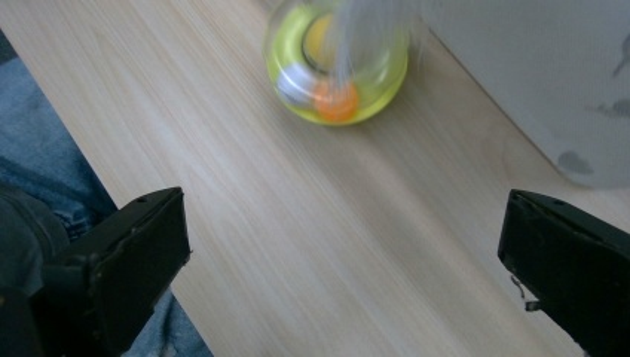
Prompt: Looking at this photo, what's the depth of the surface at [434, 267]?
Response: 0.216 m

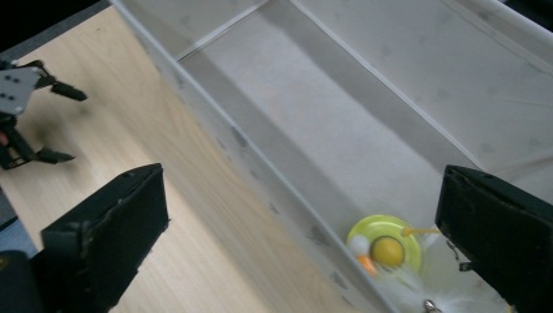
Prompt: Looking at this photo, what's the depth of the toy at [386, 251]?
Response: 0.309 m

